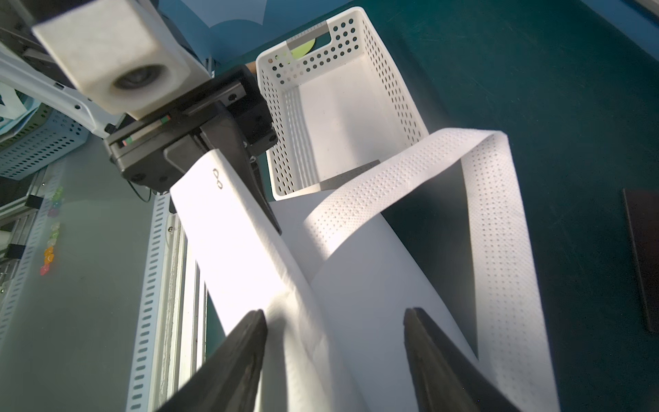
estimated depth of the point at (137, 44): 7.8cm
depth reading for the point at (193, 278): 39.7cm
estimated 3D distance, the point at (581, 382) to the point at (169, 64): 40.3cm
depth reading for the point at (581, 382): 22.7cm
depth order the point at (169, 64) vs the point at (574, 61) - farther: the point at (574, 61)
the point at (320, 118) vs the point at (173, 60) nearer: the point at (173, 60)
